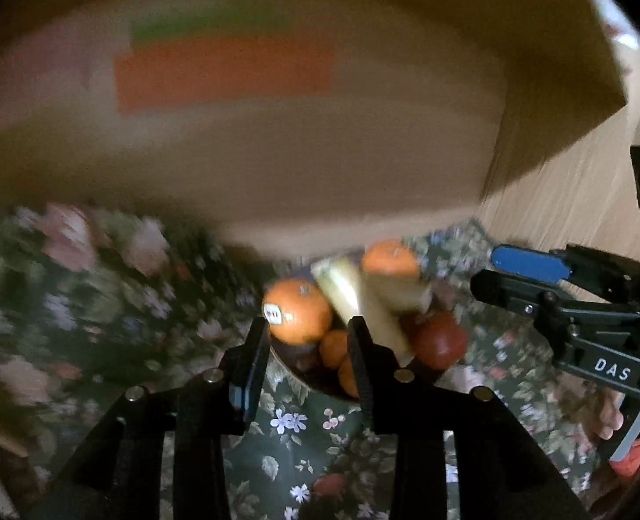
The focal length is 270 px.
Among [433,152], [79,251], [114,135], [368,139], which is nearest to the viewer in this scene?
[79,251]

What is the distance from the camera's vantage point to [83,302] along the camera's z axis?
134 mm

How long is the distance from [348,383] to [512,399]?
18.3cm

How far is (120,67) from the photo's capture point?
136 millimetres

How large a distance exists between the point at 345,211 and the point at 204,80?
8.77 inches

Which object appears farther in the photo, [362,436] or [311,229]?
[311,229]

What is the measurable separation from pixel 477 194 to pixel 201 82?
45.3cm

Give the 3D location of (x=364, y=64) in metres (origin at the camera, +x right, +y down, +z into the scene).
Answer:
(0.048, -0.202, 0.223)

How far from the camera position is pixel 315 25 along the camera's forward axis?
18.0cm

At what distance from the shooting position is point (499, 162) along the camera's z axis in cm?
36.2

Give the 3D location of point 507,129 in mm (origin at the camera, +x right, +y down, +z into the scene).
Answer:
(312, -212, 325)

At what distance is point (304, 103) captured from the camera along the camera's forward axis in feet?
0.757

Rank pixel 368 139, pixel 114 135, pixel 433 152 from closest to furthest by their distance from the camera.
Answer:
pixel 114 135 < pixel 368 139 < pixel 433 152

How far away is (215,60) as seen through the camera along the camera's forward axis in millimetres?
172

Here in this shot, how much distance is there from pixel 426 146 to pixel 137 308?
1.219ft

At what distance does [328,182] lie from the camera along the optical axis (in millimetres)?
298

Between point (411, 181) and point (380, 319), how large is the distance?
219 mm

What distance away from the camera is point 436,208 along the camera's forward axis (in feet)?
1.308

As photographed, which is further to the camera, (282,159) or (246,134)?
(282,159)

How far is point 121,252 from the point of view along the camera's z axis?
159mm

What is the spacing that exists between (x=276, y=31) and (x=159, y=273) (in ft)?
0.779

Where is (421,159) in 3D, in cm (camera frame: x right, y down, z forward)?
(13.7, -13.4, 32.8)
